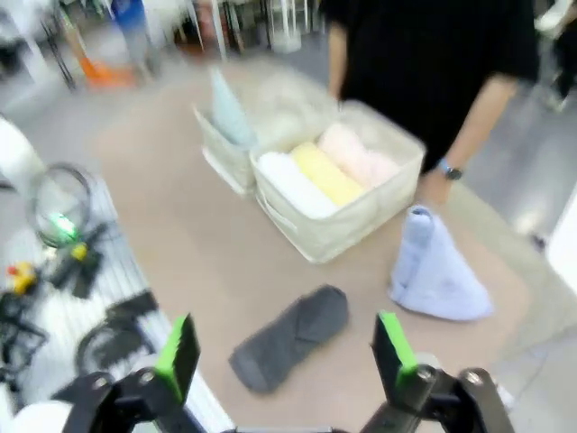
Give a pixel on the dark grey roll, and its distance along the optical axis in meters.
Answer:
(290,338), 0.461 meters

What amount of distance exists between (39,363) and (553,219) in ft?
8.723

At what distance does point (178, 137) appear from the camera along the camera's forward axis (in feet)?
2.819

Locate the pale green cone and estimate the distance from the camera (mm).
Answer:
(230, 112), 684 mm

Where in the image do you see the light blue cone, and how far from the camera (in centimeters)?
(433,271), 47.3 centimeters

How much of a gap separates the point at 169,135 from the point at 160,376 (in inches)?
34.58

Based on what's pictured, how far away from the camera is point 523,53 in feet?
1.459

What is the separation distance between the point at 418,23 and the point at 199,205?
24.01 inches

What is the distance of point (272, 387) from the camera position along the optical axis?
0.441 m

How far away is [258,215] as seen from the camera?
2.242ft

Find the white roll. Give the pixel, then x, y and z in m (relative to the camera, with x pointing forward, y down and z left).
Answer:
[293,183], at (0.601, -0.072, -0.008)

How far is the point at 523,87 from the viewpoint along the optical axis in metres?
2.567

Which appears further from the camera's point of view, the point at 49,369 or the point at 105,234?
the point at 105,234

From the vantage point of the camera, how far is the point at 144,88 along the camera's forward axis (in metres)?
2.748

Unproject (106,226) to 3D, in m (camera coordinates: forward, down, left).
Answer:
(0.867, 0.012, 0.538)

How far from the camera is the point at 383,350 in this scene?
120mm

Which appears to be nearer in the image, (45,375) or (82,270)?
(45,375)

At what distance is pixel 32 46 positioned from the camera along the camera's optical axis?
8.789 ft

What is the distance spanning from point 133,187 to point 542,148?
2830mm

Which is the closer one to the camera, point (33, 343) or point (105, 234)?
point (33, 343)

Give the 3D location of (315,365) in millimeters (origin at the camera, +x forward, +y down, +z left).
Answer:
(505, 236, -43)
